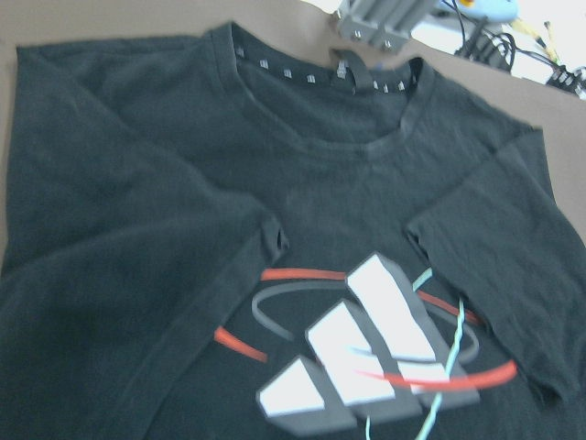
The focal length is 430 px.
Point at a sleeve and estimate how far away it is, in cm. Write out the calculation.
Location: (133, 257)
Edges: (8, 243), (273, 262)
Span in pixels = √((273 - 8)² + (262 - 243)²) = 266 px
Physical span ≈ 15.3 cm
Depth = focal length × physical span / span in pixels = 430 × 15.3 / 266 = 24.7 cm
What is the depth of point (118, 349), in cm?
23.4
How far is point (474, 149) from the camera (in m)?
0.405
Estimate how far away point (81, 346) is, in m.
0.227
